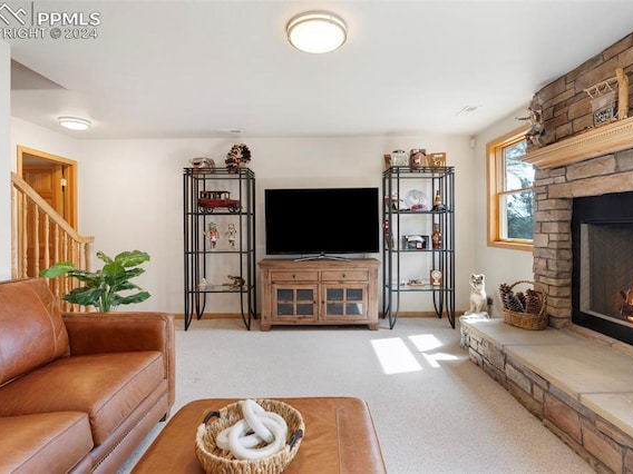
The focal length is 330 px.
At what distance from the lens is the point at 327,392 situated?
2.28 m

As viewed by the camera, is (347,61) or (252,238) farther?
(252,238)

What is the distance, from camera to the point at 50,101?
295 cm

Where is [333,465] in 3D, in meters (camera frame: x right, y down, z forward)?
(0.05, 0.68, 0.98)

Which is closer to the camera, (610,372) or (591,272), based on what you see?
(610,372)

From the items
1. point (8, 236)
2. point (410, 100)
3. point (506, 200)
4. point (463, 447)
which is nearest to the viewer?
point (463, 447)

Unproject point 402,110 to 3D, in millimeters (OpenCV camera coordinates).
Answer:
(853, -1250, 3226)

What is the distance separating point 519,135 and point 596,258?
1465 millimetres

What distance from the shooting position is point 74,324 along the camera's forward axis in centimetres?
187

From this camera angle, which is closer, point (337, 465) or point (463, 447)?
point (337, 465)

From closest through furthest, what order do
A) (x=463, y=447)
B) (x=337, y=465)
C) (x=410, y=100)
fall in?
(x=337, y=465) → (x=463, y=447) → (x=410, y=100)

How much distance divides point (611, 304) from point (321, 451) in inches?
94.3

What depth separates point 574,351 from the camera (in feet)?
6.97

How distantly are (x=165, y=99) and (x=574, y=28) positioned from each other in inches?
119

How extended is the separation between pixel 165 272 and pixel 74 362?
2.63 m

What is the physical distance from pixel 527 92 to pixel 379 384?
276 centimetres

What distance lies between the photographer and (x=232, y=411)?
1.14 meters

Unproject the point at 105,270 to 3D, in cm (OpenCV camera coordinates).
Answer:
(-146, 23, 226)

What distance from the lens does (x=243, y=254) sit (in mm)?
4159

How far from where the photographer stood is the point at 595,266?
2.41 meters

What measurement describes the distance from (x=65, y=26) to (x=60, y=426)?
210 centimetres

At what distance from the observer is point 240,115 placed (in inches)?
131

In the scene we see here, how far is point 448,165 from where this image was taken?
4151mm
